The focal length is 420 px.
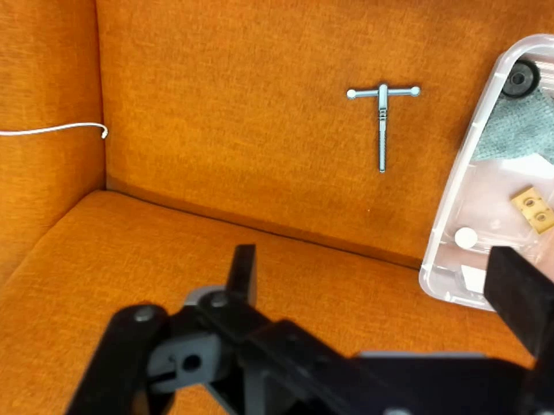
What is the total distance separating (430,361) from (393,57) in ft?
2.081

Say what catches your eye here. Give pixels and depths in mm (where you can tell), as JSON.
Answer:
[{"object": "small white disc", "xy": [465, 237], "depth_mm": 759}, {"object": "yellow block", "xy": [535, 210], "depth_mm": 699}, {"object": "crumpled grey-blue cloth", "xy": [536, 132], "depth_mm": 605}, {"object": "orange couch", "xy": [242, 155], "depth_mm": 787}, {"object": "white cord", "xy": [29, 132]}]

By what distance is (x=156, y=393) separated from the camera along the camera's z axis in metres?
0.106

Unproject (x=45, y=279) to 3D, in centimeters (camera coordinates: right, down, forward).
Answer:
(-38.4, 11.9, 72.0)

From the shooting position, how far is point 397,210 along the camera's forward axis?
0.772 metres

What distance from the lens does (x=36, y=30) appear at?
656mm

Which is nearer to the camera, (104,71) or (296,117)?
(296,117)

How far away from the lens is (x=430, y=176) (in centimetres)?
72.4

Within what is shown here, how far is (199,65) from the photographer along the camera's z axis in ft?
2.380

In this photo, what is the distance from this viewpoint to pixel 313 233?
2.748ft

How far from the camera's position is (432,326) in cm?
70.1

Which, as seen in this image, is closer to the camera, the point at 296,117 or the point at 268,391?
the point at 268,391

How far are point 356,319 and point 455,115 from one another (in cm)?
36.8

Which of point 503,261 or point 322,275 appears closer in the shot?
point 503,261

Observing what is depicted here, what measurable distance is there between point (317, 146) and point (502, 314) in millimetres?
614

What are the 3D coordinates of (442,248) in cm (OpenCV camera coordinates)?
(31.2, 7.6, 78.2)

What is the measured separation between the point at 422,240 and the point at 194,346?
0.738 m

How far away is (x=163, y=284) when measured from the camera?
28.30 inches
